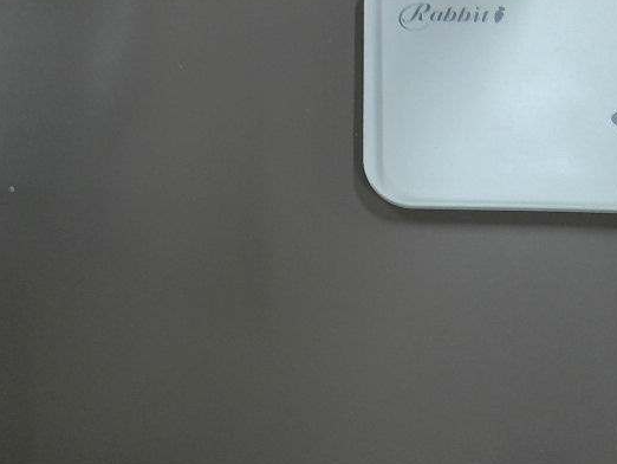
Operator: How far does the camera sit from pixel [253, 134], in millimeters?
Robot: The depth is 420 mm.
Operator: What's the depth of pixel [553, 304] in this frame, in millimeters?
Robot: The depth is 369 mm.
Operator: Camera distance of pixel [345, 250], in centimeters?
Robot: Close to 38.7 cm.
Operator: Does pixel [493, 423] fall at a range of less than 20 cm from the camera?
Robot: Nope.
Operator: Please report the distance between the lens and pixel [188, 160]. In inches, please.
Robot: That's 16.3 in.
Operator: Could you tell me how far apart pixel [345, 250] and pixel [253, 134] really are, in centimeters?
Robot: They're about 11.6 cm apart.
